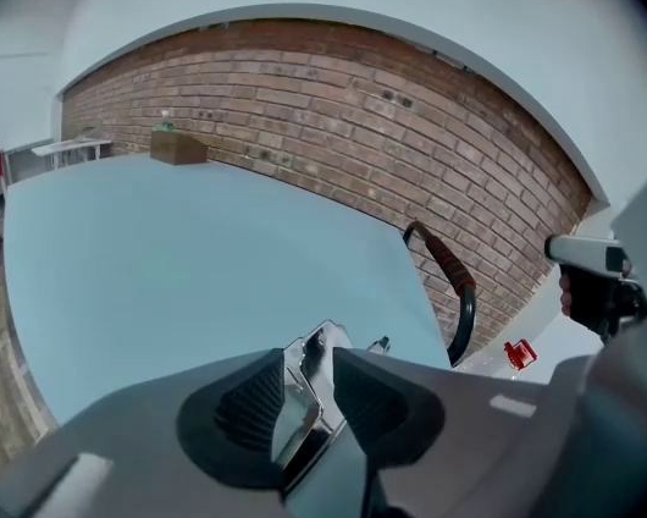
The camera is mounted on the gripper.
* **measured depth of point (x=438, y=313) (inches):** 33.4
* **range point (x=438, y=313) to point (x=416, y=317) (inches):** 29.7
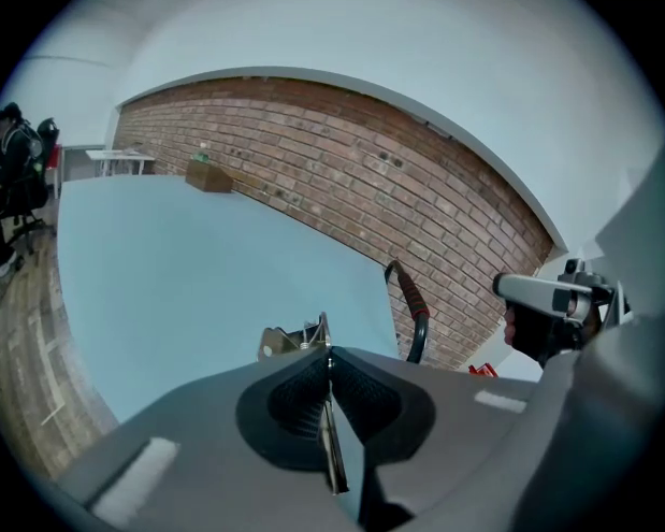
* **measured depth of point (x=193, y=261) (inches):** 9.1
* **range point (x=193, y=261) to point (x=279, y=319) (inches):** 7.4
